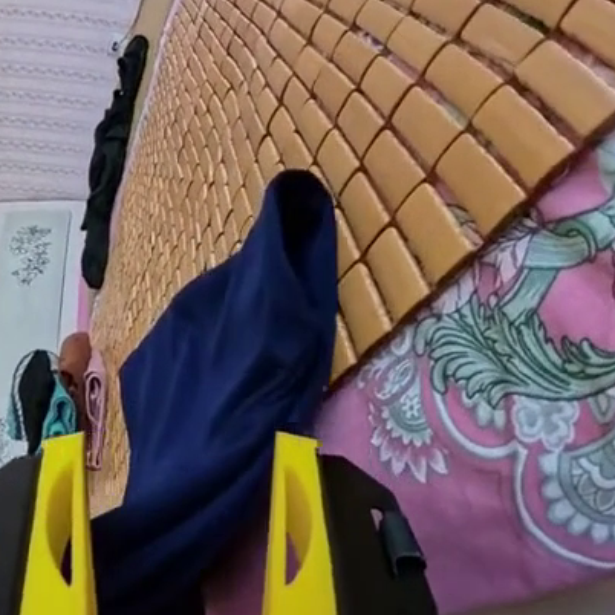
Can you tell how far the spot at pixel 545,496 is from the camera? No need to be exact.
13 cm.

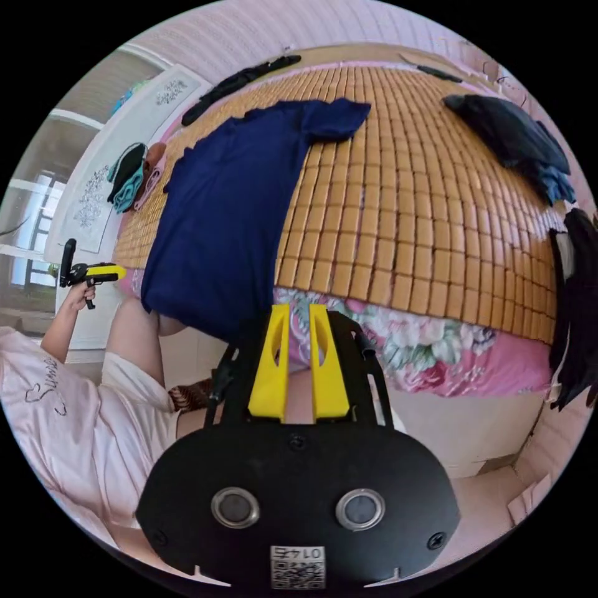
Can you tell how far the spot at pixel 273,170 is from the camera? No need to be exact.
27 cm.

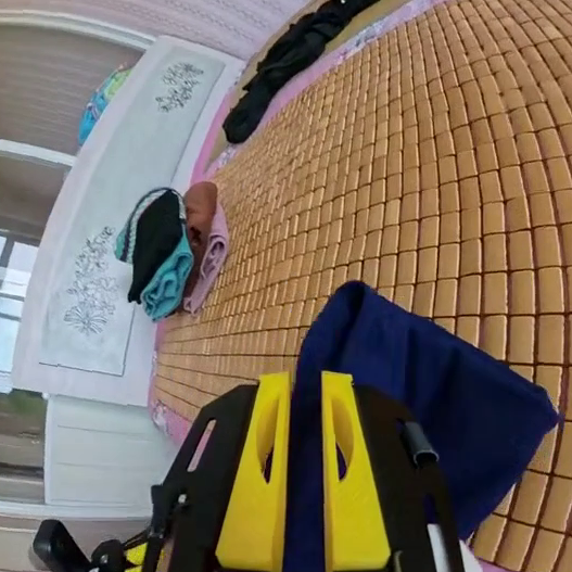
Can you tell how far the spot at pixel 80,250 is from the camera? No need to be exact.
113 cm.

